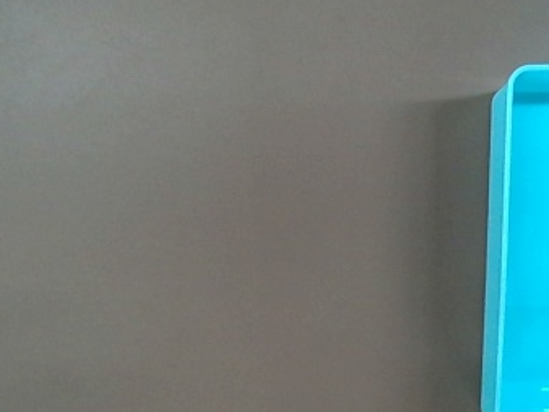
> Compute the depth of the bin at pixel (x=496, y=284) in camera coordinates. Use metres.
0.488 metres
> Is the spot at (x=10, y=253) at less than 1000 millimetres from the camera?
yes
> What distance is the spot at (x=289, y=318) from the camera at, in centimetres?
57.9 centimetres
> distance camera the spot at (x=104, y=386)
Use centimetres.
61.0 centimetres
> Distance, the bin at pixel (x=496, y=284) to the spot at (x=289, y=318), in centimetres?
19.2 centimetres
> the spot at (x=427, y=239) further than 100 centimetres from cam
no
